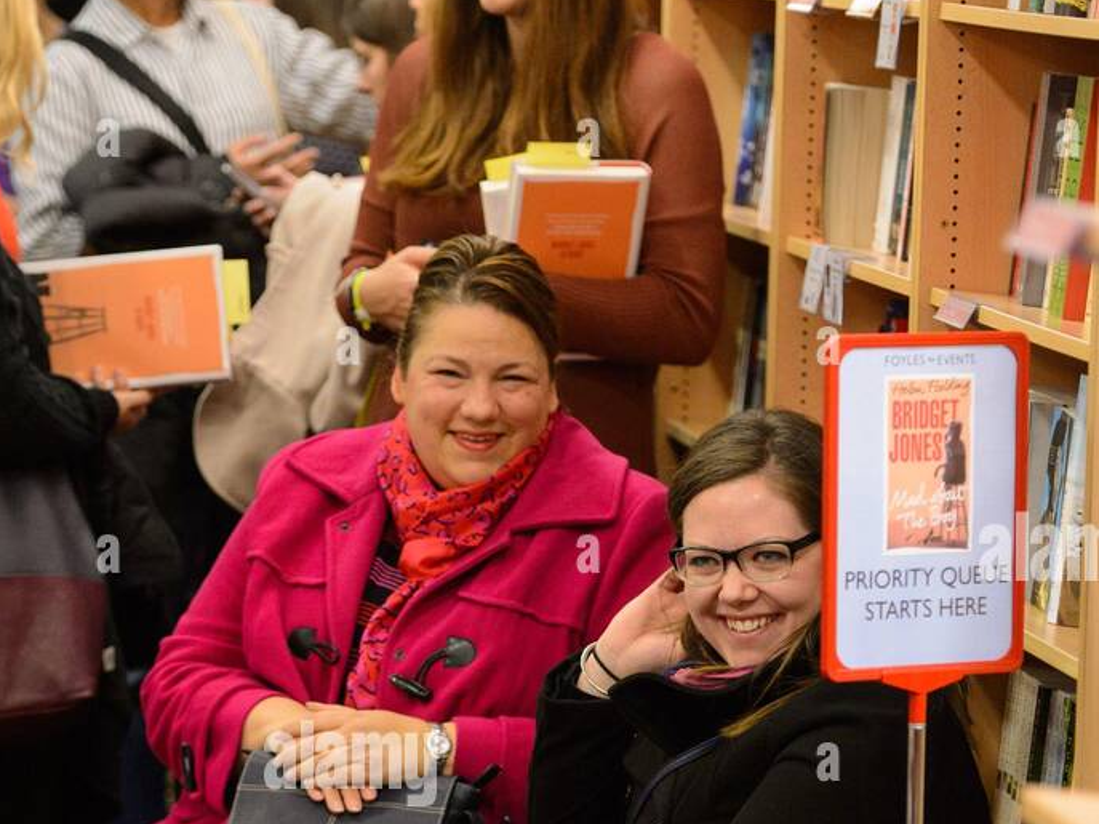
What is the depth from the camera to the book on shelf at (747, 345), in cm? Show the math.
Edge pixels: (753, 279), (747, 409)
Physical size parallel to the image plane ≈ 20.0 cm
Size in pixels = sqrt((753 - 747)^2 + (409 - 279)^2) = 130 px
Focal length ≈ 3010 px
Distance from the camera = focal length * physical size / size in pixels = 3010 * 20.0 / 130 = 463.1 cm
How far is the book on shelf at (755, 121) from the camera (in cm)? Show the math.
Edge pixels: (766, 32), (746, 209)
Physical size parallel to the image plane ≈ 27.3 cm
Size in pixels = sqrt((766 - 746)^2 + (209 - 32)^2) = 178 px
Distance from the camera = focal length * physical size / size in pixels = 3010 * 27.3 / 178 = 461.6 cm
